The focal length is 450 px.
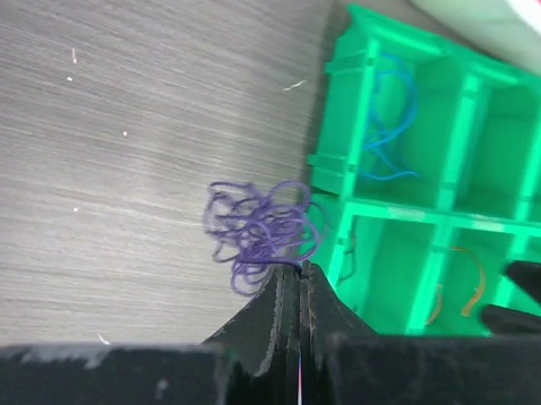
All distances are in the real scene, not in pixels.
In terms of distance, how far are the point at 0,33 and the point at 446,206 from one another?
395 mm

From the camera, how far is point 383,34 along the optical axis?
403mm

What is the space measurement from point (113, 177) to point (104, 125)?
4.3cm

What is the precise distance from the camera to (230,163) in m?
0.416

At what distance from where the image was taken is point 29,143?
353 millimetres

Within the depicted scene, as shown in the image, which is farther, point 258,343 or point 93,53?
point 93,53

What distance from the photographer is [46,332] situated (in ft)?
1.257

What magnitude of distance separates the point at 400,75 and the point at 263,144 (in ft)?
0.554

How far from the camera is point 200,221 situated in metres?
0.416

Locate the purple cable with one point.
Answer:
(263, 233)

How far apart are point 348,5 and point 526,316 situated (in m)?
0.324

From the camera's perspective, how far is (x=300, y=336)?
8.5cm

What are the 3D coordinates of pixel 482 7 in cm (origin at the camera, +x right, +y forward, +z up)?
(18.5, 37.5, 17.1)

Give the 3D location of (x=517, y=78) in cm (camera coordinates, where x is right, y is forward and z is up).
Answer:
(27.4, 47.2, 13.8)

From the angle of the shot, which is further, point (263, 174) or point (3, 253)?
point (263, 174)

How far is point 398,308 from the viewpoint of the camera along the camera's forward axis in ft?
1.479

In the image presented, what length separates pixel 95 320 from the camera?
1.301 feet

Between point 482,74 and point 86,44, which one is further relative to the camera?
point 482,74
